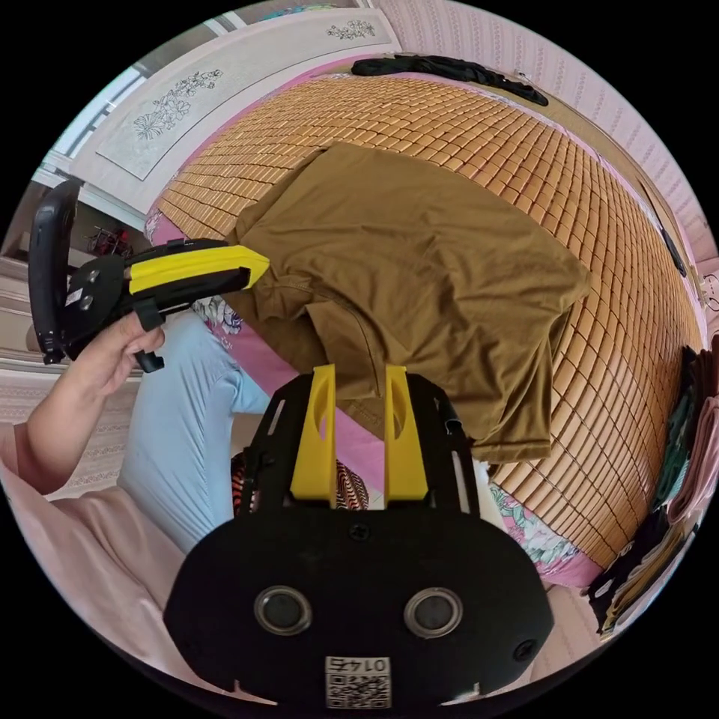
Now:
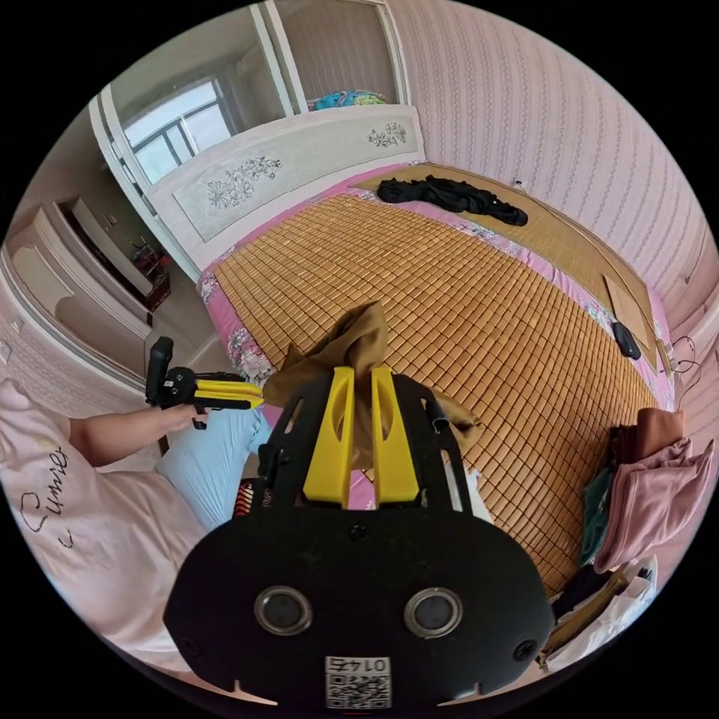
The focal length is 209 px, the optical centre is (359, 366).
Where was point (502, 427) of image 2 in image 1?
[616, 330]
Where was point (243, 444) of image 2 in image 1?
[218, 414]
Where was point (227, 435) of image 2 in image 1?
[189, 413]
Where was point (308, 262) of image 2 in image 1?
[271, 138]
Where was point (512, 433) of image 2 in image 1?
[625, 340]
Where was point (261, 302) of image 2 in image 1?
[209, 202]
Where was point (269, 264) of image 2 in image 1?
[218, 162]
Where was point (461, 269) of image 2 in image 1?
[498, 122]
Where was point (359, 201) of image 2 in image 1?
[330, 81]
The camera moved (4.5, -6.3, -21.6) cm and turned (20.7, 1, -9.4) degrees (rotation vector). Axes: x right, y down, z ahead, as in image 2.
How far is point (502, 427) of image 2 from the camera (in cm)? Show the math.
In image 1: (616, 330)
Lens distortion: too large to triangulate
Depth: about 36.1 cm
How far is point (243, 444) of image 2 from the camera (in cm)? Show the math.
In image 1: (218, 414)
Lens distortion: too large to triangulate
Depth: about 45.9 cm
